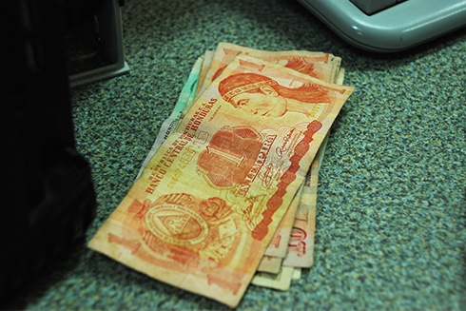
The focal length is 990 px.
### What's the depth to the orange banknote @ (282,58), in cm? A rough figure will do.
Approx. 56 centimetres.

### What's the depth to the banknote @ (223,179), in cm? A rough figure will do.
Approx. 49 centimetres.

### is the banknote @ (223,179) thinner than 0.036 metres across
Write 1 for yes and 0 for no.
0

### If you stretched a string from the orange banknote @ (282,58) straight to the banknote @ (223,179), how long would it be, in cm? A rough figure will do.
Approx. 10 centimetres.

